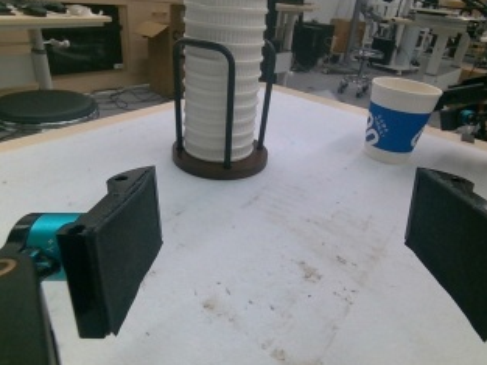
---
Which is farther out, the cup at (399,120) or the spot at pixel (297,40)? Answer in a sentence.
The more distant is the spot at pixel (297,40).

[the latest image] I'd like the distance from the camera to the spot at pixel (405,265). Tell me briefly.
Looks like 25.5 cm.

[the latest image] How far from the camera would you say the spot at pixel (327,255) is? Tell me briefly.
Roughly 25.8 cm from the viewpoint.

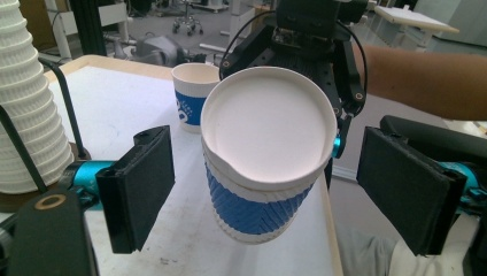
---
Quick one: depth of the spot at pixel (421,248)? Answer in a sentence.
I'd say 7.2 cm.

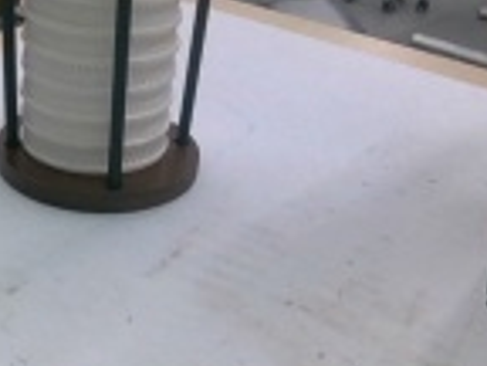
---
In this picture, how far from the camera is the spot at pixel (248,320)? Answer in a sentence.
The spot at pixel (248,320) sits about 29.5 cm away.

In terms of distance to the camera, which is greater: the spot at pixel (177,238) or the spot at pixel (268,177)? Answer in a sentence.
I think the spot at pixel (268,177).

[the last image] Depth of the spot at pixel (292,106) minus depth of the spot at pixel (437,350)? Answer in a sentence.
It's 20.4 cm deeper.

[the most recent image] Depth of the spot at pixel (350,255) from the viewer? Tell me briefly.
Approximately 34.8 cm.

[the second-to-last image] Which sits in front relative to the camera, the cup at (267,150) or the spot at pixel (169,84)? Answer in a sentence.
That would be the cup at (267,150).

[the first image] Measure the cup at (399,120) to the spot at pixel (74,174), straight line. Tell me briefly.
Somewhere around 35.3 cm.

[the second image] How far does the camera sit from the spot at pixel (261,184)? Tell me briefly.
9.5 cm, roughly.

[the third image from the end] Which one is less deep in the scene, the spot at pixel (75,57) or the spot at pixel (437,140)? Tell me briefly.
Looks like the spot at pixel (437,140).

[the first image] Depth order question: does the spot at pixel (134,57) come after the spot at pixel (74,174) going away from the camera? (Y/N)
Y

